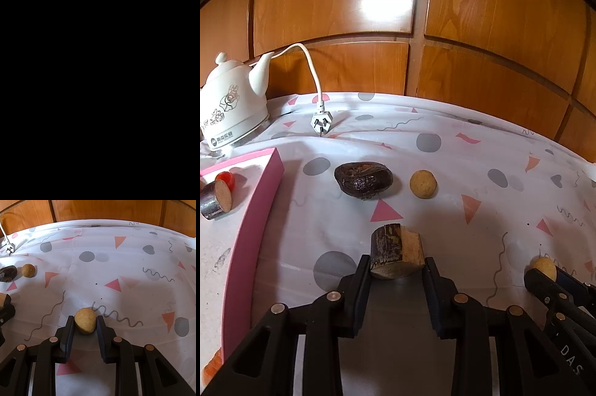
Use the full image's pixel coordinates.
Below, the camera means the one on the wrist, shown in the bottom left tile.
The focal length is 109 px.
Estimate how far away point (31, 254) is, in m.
0.226
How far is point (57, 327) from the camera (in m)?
0.119
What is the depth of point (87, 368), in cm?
8.7
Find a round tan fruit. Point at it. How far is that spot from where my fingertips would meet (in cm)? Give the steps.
Where the fingertips would meet: at (85, 319), depth ≈ 12.9 cm
Round tan fruit: at (85, 320), depth ≈ 10.7 cm
Forward = object depth − fingertip depth = 10.7 − 12.9 = -2.2 cm
Right of the fingertips ≈ -0.1 cm
Down from the fingertips ≈ -0.5 cm
Straight-line distance = √(forward² + right² + down²) = √((-2.2)² + (-0.1)² + (-0.5)²) = 2.3 cm
